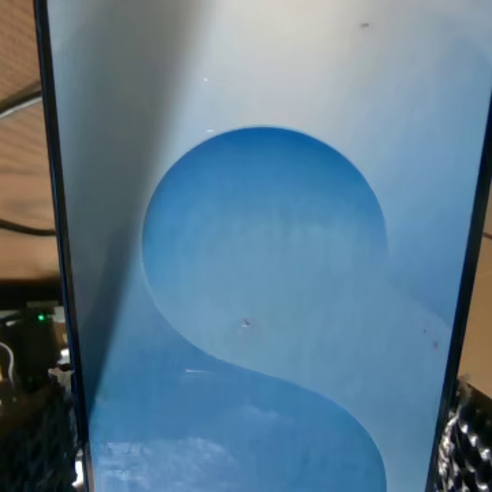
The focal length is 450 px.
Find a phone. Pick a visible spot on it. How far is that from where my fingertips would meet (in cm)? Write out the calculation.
Where the fingertips would meet: pixel (259, 403), depth: about 9.5 cm
Phone: pixel (274, 127), depth: about 7.1 cm
Ahead = object depth - fingertip depth = 7.1 - 9.5 = -2.4 cm
Right of the fingertips: about 0.3 cm
Down from the fingertips: about -5.3 cm
Distance = sqrt(ahead^2 + right^2 + down^2) = sqrt((-2.4)^2 + 0.3^2 + (-5.3)^2) = 5.8 cm
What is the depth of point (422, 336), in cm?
8.4
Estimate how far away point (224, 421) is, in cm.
8.9
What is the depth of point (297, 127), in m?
0.071
